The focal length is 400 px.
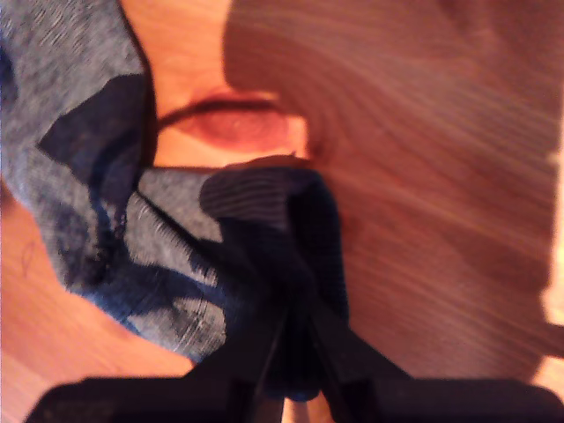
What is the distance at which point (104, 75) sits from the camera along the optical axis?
0.141 meters

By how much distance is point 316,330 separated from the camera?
0.098m

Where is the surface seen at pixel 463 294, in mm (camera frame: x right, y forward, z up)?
(52, 118, -25)

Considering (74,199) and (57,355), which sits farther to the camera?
(57,355)

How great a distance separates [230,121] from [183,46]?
1.14 inches

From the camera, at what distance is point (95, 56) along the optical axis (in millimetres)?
141

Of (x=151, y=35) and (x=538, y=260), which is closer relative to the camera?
(x=538, y=260)

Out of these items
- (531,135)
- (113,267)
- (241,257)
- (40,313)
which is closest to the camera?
(531,135)

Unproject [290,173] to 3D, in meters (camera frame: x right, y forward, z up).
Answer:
(0.001, 0.123, 0.012)

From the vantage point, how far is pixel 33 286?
0.595 feet

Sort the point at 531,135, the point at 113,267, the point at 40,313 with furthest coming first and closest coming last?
the point at 40,313 → the point at 113,267 → the point at 531,135

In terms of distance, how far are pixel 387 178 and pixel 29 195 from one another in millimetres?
131

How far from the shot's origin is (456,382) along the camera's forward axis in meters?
0.057

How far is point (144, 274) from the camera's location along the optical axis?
15.2 centimetres

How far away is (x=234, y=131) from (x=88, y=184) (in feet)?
0.192

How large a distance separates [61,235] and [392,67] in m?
0.132

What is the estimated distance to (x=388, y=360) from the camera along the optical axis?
8.5 centimetres

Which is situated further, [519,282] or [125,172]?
[125,172]

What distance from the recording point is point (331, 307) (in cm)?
12.6

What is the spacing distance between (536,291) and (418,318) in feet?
0.109

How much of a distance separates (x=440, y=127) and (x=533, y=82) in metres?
0.024

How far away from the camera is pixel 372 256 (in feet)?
0.411

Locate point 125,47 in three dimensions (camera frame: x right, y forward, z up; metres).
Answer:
(-0.056, 0.139, 0.057)
